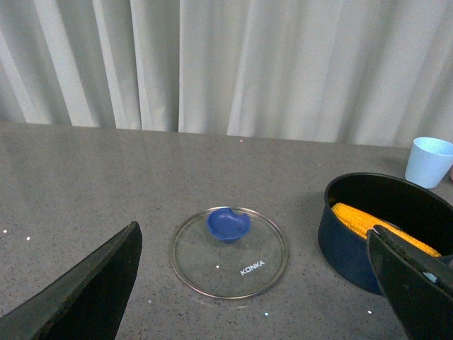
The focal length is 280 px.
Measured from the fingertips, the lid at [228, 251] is 32 cm away.
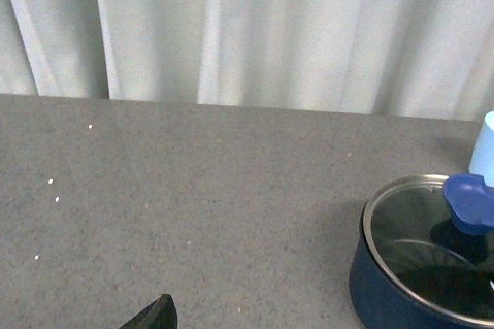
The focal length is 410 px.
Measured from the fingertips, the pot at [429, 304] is 21 cm away.
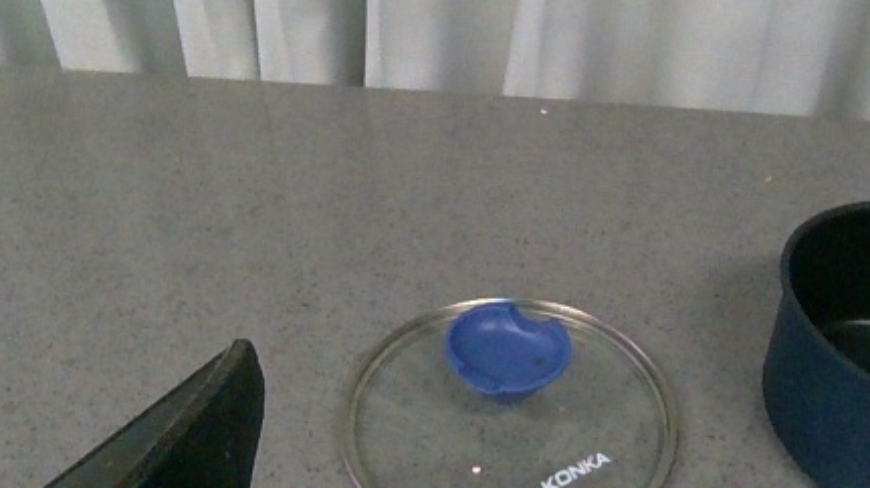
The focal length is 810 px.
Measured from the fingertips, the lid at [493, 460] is 30 cm away.
